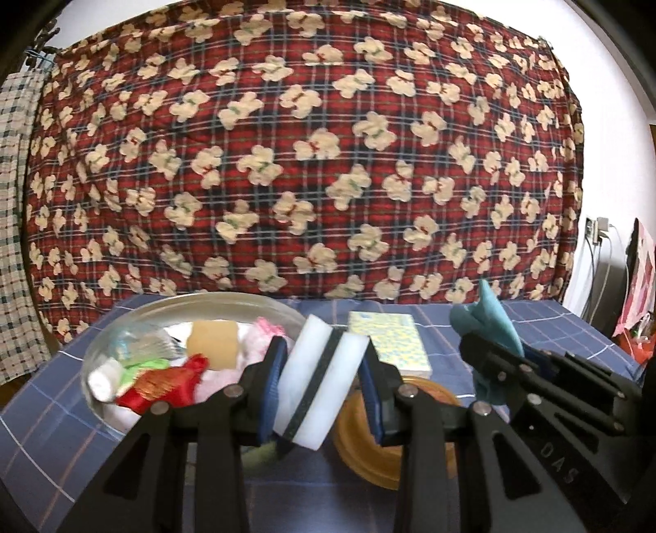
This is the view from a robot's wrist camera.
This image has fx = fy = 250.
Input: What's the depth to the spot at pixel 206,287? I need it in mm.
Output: It's roughly 486 millimetres from the lens.
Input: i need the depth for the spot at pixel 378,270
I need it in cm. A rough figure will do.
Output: I'd say 49 centimetres.
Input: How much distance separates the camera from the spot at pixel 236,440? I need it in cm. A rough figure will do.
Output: Approximately 6 centimetres.
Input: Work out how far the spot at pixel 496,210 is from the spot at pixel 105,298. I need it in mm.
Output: Straight line: 998 millimetres.
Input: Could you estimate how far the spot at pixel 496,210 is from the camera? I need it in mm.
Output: 466 millimetres from the camera.
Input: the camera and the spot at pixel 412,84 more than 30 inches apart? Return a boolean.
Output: false
